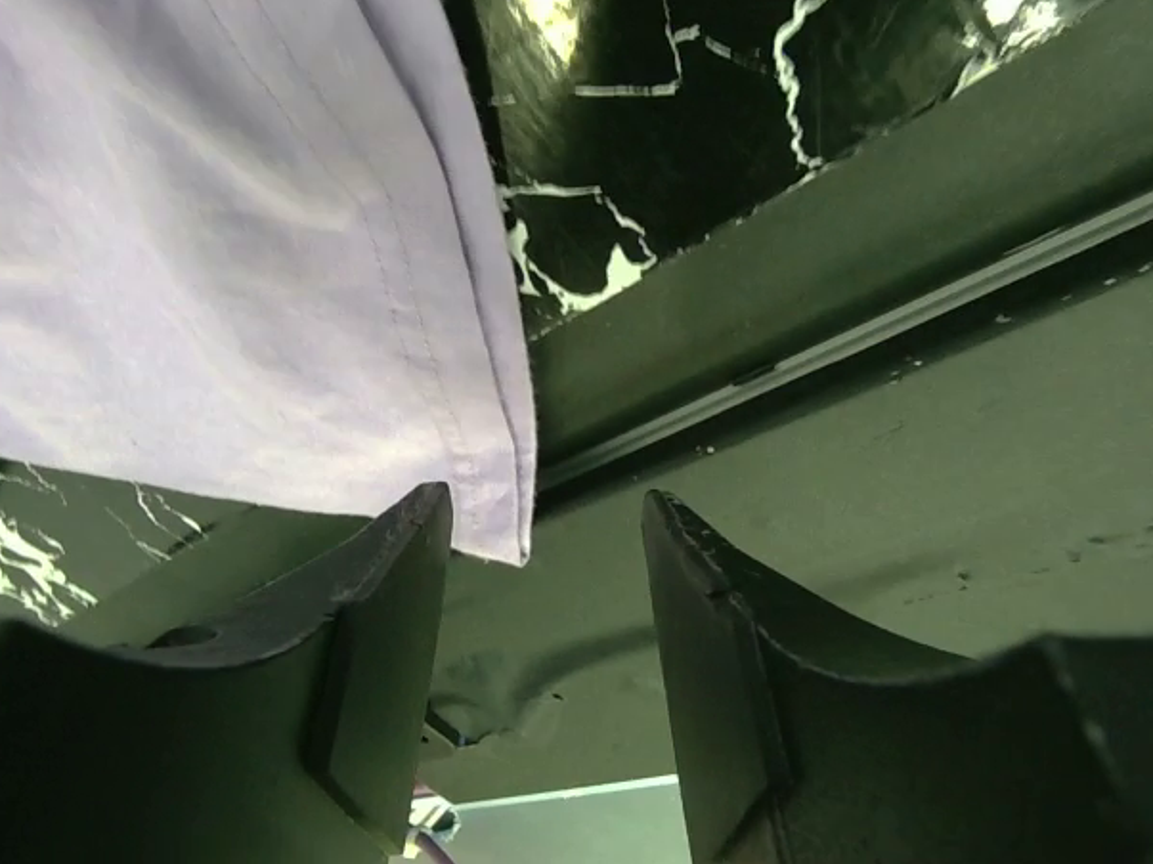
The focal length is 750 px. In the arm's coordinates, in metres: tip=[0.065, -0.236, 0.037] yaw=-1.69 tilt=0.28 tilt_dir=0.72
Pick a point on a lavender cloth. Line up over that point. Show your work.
Lavender cloth: at (228, 278)
Spot straight below the gripper: (576, 413)
Offset right in the picture ≈ -0.082 m
Offset up in the picture ≈ 0.026 m
Picture right, in the arm's axes = (cos(yaw), sin(yaw)) = (cos(-1.69), sin(-1.69)) = (-0.119, -0.993)
Picture up, in the arm's axes = (-sin(yaw), cos(yaw)) = (0.993, -0.119)
Move = offset right × picture right + offset up × picture up = -0.082 × (-0.119, -0.993) + 0.026 × (0.993, -0.119) = (0.036, 0.078) m
Target = tip + move = (0.065, -0.236) + (0.036, 0.078) = (0.101, -0.158) m
Length of the move = √(0.036² + 0.078²) = 0.086 m
Lined up to begin with (within 0.02 m)? 0.086 ≥ 0.02, so no
